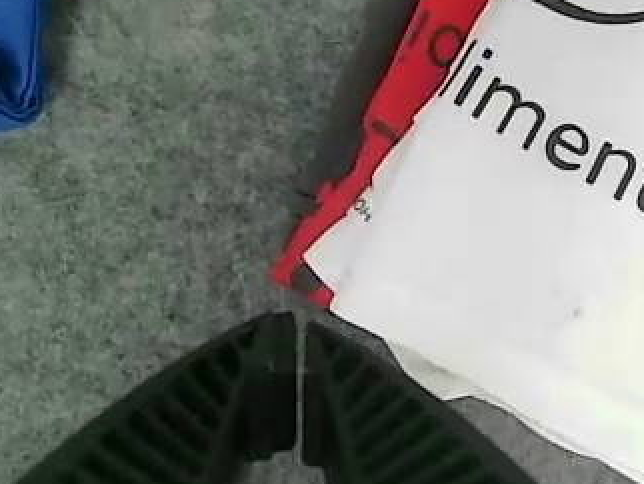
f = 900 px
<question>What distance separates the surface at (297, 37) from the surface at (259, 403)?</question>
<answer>6.9 inches.</answer>
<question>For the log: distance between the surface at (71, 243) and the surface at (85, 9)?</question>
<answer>2.7 inches.</answer>
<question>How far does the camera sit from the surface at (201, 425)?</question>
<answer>4.3 inches.</answer>
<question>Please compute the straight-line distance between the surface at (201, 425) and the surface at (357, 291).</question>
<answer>5.1 inches.</answer>
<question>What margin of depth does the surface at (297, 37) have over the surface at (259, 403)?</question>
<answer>6.0 inches.</answer>
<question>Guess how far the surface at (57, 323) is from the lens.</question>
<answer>10.9 inches.</answer>
